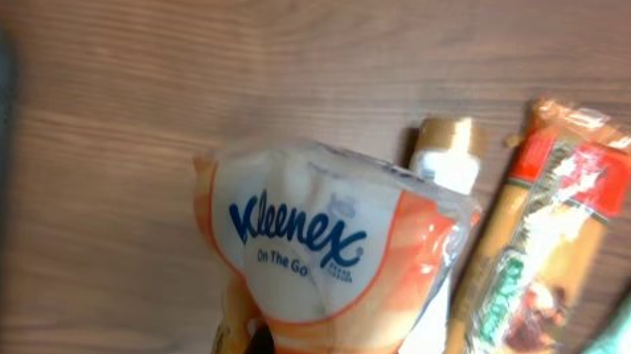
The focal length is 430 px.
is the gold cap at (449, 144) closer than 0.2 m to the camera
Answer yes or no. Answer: no
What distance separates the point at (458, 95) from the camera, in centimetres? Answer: 35.9 cm or so.
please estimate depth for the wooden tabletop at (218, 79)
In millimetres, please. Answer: I'd estimate 347 mm.
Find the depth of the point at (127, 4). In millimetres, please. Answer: It's about 345 mm away.
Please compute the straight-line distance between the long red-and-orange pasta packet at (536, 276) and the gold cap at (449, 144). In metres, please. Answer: It comes to 0.123 m.
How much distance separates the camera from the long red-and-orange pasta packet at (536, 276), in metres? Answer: Roughly 0.321 m from the viewpoint.
